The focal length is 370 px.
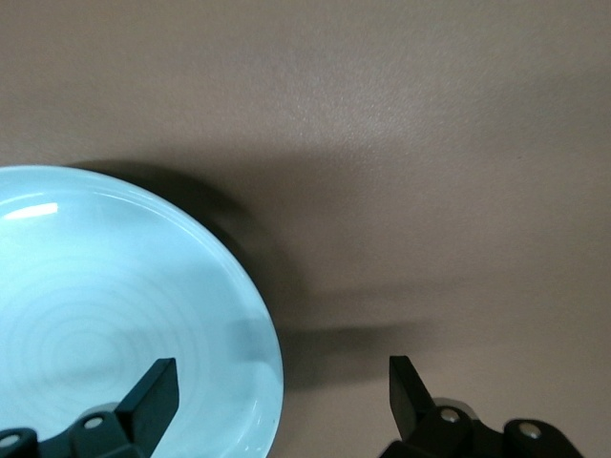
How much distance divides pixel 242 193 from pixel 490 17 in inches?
4.97

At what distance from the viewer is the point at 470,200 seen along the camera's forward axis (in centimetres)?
16.6

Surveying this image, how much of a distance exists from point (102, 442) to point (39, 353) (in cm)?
10.3

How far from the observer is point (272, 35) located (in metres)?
0.149

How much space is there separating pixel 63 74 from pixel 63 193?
4.8 centimetres

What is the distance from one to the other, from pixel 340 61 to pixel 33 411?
0.215 metres

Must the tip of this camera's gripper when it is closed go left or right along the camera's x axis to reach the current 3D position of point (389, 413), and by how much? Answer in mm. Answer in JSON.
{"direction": "right", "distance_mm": 52}

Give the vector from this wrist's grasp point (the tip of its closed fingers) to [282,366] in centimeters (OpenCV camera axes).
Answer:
(-0.1, 0.2, 0.2)

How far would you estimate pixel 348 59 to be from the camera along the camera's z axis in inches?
5.98

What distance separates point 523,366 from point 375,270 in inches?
3.65

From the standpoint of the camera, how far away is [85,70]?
149 millimetres

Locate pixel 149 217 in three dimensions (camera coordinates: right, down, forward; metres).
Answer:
(-0.068, -0.006, 0.158)

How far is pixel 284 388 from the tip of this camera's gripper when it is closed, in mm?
26

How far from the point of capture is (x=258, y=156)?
0.520 ft

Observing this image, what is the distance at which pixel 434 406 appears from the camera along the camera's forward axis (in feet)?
0.366

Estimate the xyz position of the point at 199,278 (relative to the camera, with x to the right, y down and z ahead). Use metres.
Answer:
(-0.049, 0.021, 0.166)

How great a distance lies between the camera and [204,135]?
0.156 m

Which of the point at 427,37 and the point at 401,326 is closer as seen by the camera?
the point at 427,37

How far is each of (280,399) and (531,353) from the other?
12.6 cm

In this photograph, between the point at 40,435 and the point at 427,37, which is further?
the point at 40,435

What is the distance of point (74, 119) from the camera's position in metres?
0.152

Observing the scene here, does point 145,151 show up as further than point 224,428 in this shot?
No

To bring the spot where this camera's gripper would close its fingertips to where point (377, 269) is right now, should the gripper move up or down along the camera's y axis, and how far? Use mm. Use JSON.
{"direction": "up", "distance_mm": 42}

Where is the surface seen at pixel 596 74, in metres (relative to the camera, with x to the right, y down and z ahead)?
(0.123, -0.067, 0.157)

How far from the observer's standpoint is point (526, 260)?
0.566 feet
